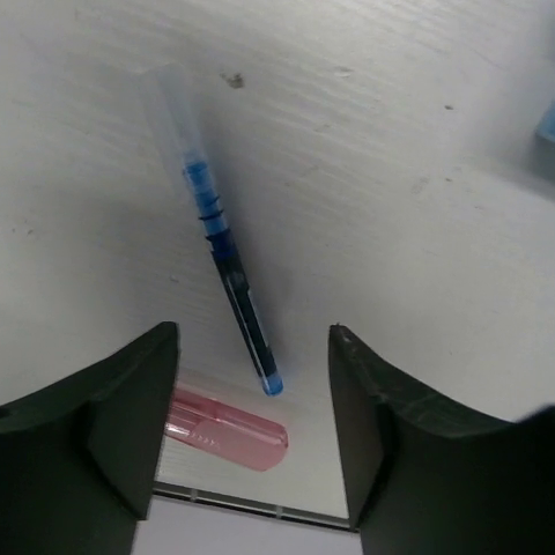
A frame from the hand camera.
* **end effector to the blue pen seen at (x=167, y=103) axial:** 55 millimetres
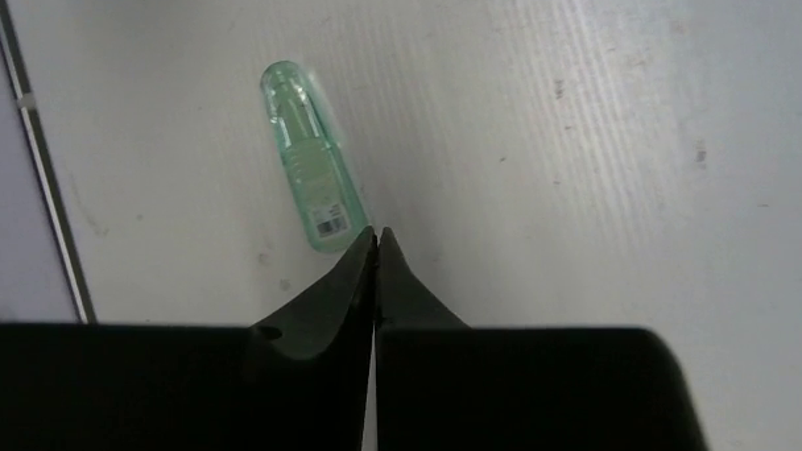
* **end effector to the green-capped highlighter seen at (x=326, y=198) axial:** 54 millimetres
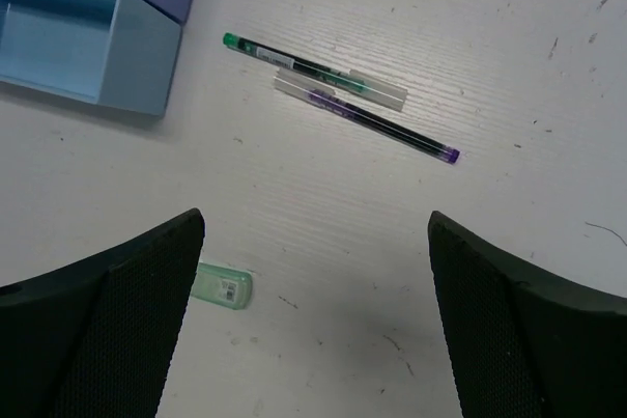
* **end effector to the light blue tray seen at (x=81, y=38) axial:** 205 millimetres
